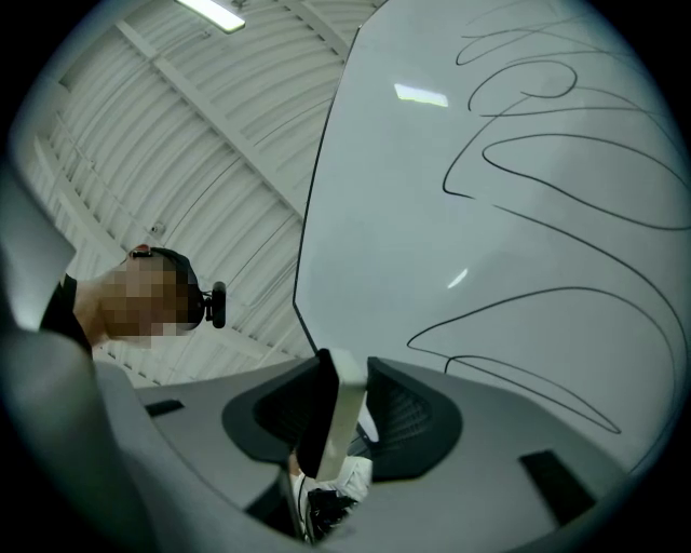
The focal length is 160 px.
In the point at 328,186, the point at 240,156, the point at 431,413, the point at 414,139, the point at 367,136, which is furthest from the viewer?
the point at 240,156

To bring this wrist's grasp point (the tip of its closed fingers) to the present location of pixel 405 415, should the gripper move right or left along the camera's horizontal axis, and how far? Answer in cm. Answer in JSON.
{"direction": "right", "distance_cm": 3.6}

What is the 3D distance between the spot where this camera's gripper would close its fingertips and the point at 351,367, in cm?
1.6

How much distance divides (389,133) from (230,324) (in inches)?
82.04

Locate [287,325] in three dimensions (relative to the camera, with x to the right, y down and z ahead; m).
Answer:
(-0.719, 0.632, 1.931)

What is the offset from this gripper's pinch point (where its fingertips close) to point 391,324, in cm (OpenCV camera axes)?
(5.7, -0.1, 5.8)

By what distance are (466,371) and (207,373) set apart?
8.704ft

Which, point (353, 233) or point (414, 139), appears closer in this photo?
point (414, 139)

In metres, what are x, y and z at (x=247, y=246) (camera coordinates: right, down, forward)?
(-0.948, -0.281, 1.436)

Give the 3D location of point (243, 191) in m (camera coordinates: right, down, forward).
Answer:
(-0.927, -0.768, 1.247)

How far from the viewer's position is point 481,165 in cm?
8.6

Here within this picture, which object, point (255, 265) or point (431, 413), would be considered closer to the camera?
point (431, 413)

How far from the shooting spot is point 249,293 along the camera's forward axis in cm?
158.3

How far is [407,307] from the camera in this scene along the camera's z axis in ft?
0.487

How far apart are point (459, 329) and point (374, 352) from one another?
109mm

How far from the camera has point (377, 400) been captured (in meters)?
0.083

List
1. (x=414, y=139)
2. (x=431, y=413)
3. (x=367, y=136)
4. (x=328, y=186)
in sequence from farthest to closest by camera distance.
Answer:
(x=328, y=186) > (x=367, y=136) > (x=414, y=139) > (x=431, y=413)

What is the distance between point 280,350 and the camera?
2.003m

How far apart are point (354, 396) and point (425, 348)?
0.077 m

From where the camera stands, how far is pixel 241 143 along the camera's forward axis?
939mm

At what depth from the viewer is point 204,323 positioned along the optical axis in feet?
4.163

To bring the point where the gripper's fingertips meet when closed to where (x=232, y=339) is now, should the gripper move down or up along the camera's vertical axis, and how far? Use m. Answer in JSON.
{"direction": "down", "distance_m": 0.633}

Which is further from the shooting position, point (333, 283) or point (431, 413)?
point (333, 283)

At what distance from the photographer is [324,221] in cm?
33.8

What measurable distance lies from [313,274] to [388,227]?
0.793 feet

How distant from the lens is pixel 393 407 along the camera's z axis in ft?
0.227

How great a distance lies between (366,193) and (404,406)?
23.1cm
